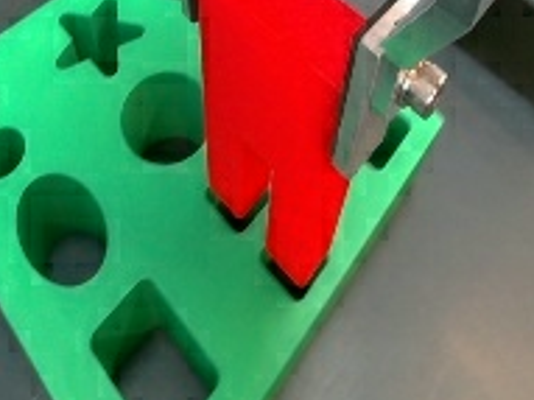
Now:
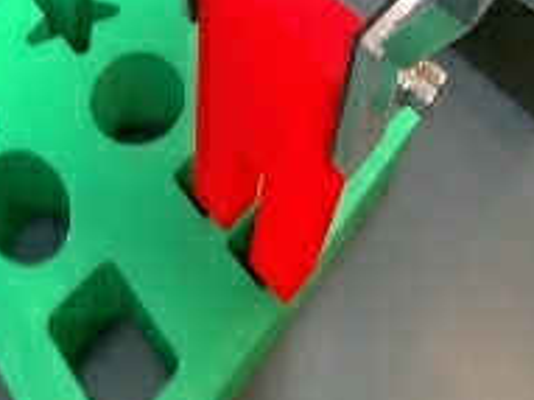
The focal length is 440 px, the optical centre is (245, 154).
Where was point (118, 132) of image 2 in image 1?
[148, 153]
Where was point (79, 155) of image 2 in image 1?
[113, 176]
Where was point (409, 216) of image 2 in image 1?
[431, 222]
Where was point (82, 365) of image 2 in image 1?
[123, 381]
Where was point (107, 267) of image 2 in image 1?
[145, 284]
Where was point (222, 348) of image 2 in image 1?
[259, 360]
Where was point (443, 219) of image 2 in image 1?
[464, 224]
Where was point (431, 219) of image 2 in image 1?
[453, 224]
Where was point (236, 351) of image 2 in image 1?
[273, 362]
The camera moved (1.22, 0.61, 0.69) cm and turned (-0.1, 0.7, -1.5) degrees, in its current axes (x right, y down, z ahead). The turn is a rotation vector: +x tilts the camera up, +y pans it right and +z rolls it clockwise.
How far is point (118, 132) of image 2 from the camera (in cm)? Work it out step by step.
Same point in image 1: (148, 153)
Lens distortion: small, but non-square pixels can throw off triangulation
Depth by eye ≈ 29.2 cm
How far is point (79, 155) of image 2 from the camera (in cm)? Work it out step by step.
Same point in image 1: (113, 176)
Lens distortion: small
Without the rotation = (113, 176) rotated by (0.1, -0.7, 1.5) degrees = (107, 172)
Shift in x = 107 - 79 = 28 px
Pixels from centre = 107 - 245 = -138 px
Depth = (focal length * move right - pixels from centre * move ahead) / shift = (440 * 1.22 - (-138) * 0.69) / 28 = (536.8 - (-95.22)) / 28 = 632.02 / 28 = 22.6 cm
